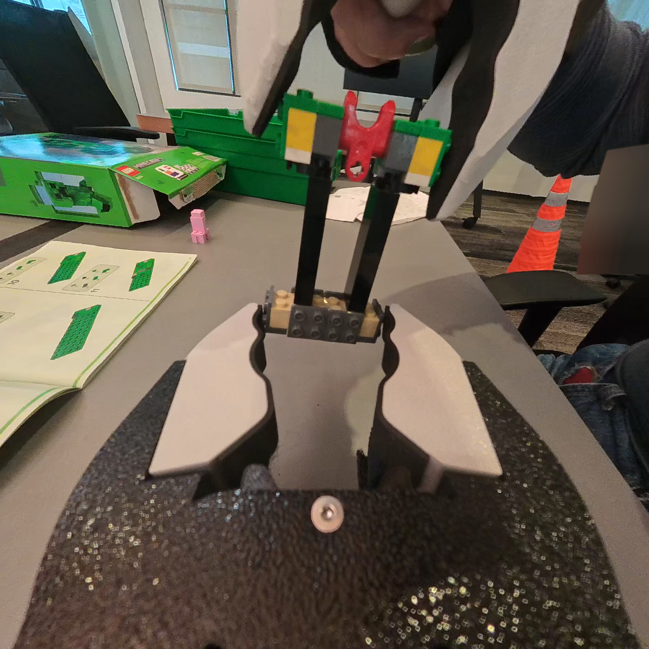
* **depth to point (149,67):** 315 cm.
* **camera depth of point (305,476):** 16 cm.
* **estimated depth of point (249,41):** 7 cm.
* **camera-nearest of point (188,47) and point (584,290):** Point (584,290).
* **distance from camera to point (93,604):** 4 cm.
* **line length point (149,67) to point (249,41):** 468 cm.
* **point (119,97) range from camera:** 313 cm.
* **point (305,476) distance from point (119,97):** 464 cm.
